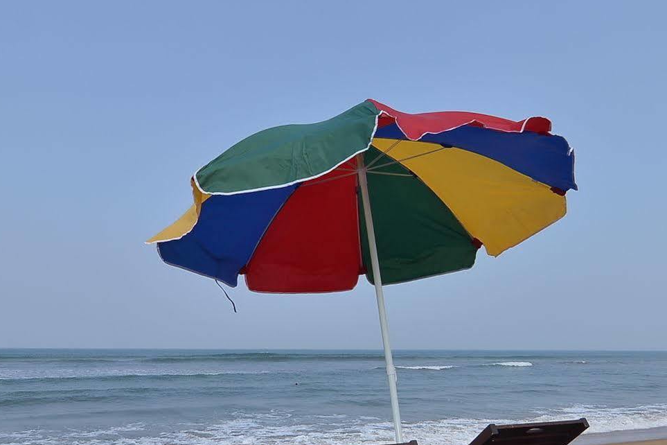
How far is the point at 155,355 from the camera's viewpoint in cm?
7585

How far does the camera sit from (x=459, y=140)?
3957 mm

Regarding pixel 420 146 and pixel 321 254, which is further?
pixel 321 254

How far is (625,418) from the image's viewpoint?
57.4 ft

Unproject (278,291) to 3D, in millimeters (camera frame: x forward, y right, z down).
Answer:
(5649, -392, 514)

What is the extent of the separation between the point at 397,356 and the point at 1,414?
203 feet

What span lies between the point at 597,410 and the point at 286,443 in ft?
30.7

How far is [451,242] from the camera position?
561 centimetres

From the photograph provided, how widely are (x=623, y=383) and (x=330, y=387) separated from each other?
1202 centimetres

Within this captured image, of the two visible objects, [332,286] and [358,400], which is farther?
[358,400]

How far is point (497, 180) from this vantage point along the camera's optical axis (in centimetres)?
504

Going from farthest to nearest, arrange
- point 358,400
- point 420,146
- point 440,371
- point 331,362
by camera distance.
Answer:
point 331,362, point 440,371, point 358,400, point 420,146

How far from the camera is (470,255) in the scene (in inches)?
223

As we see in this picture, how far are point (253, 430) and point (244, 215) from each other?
1156 cm

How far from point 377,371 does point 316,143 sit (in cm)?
3657

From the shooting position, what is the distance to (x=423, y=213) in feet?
17.9

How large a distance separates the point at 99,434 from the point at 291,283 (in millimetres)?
11119

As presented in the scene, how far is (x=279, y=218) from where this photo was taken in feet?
17.2

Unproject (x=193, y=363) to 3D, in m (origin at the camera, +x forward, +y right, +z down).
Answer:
(51.42, -9.24, 9.48)

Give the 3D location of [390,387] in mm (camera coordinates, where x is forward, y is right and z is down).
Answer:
(4542, 349, 1004)

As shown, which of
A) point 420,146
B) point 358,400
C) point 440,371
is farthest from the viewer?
point 440,371

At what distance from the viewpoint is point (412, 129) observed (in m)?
3.50
